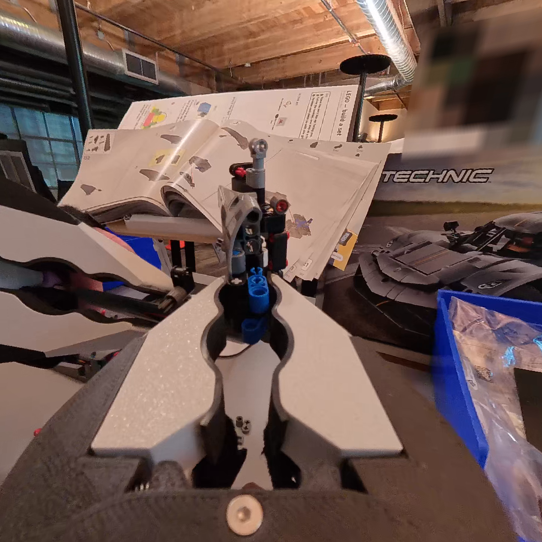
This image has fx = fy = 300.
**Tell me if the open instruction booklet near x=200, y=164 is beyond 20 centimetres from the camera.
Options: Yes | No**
Yes

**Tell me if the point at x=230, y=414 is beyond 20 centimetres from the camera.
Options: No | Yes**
Yes

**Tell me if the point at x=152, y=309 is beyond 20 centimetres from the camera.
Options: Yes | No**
No

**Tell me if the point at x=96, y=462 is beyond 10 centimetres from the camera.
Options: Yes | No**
No

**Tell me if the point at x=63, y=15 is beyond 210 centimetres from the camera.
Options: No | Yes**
No

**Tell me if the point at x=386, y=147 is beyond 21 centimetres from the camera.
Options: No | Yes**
Yes

